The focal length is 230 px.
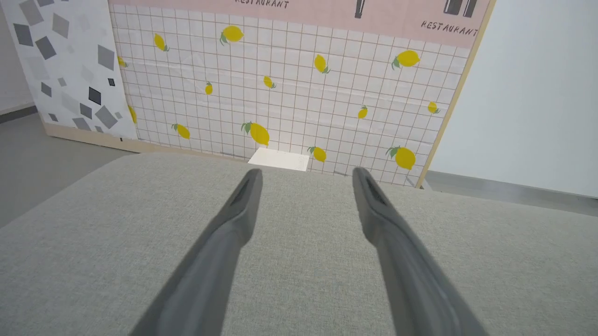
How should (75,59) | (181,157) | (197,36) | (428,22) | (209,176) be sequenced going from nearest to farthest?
(209,176), (181,157), (428,22), (197,36), (75,59)

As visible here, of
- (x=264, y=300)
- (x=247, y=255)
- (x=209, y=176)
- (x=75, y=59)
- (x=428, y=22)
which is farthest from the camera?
(x=75, y=59)

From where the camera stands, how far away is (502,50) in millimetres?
743

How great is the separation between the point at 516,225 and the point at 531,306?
0.532 ft

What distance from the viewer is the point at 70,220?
0.892 ft

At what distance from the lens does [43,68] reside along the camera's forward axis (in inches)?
33.81

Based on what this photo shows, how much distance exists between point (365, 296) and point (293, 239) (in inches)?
3.79

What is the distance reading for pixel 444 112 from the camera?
73.2 cm

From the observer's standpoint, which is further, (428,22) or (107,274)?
(428,22)

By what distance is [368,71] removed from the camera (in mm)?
714

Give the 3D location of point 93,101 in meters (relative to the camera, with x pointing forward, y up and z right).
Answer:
(0.899, 0.232, -0.816)

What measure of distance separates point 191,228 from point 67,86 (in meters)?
1.065

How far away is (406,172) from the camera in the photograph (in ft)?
2.766

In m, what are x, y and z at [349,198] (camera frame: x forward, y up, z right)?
(0.355, -0.060, 0.079)

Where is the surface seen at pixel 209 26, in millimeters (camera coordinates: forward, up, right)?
(716, 416, -275)

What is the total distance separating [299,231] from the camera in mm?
285

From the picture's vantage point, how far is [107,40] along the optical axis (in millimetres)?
775

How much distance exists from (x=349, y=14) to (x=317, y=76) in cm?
19.2

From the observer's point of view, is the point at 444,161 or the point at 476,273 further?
the point at 444,161

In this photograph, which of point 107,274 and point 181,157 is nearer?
point 107,274

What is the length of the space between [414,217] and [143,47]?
94.6cm

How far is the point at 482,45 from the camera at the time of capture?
0.740 metres

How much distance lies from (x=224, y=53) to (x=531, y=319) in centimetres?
87.5
